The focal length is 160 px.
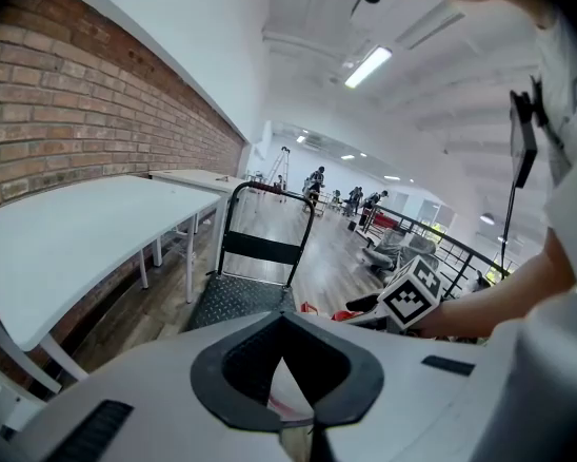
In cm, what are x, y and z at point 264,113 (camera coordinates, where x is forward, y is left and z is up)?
(310.5, 49.8, 265.7)

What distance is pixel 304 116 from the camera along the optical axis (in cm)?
318.6

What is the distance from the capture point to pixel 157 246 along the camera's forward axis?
1.001 m

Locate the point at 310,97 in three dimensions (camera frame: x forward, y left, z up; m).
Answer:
(3.034, -0.529, 3.046)

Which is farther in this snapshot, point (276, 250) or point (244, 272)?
point (244, 272)

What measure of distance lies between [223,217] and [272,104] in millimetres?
3452

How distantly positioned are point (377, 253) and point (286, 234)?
1462 mm

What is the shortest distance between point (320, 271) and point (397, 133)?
4198mm

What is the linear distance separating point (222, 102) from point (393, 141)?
4.145 m

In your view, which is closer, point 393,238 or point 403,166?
point 393,238

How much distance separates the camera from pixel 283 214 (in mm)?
3855

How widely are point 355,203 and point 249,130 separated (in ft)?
12.733

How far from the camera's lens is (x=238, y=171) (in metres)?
3.445

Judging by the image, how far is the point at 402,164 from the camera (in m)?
3.645

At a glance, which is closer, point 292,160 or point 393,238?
point 393,238

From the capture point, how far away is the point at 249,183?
2.824 feet

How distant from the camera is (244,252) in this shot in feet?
3.095

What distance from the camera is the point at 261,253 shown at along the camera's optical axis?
0.963m

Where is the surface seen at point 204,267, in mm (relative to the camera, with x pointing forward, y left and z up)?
(1277, 743, -322)

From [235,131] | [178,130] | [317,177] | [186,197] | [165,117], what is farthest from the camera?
[317,177]

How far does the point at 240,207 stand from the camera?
1684 mm

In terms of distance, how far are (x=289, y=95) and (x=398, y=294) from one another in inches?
166.17

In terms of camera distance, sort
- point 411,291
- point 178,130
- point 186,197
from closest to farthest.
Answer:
point 411,291, point 186,197, point 178,130
